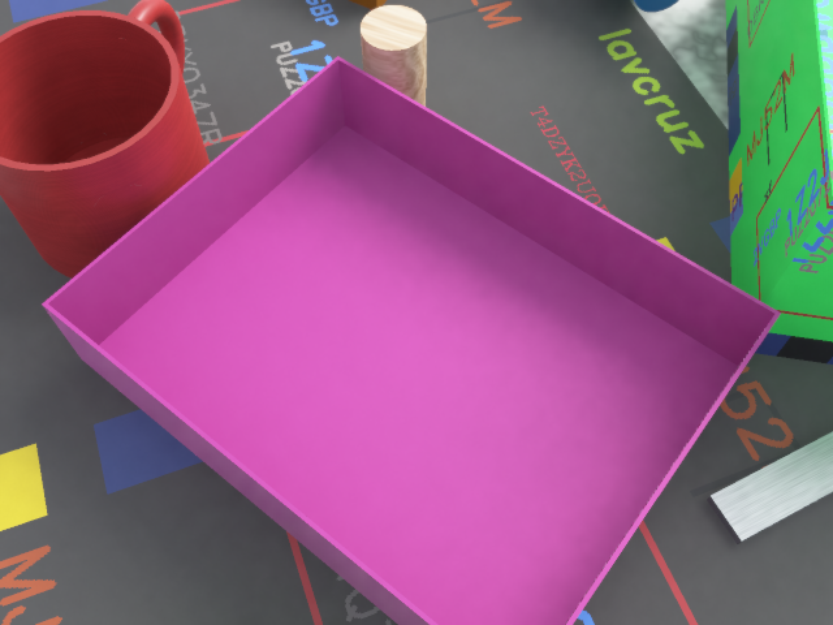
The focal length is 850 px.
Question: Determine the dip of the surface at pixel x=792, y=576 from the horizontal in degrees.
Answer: 0°

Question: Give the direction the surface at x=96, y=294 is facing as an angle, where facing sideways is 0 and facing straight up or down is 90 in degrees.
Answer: 0°

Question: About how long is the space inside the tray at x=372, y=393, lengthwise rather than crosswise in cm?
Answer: 21 centimetres

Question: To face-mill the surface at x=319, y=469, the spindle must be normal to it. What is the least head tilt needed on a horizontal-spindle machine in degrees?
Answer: 90°

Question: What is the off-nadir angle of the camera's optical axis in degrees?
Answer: 31°

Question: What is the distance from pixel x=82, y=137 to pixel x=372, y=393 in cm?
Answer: 19 centimetres

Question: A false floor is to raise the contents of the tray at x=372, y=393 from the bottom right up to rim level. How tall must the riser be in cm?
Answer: 4 centimetres

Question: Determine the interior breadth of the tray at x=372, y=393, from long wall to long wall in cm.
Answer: 16 centimetres

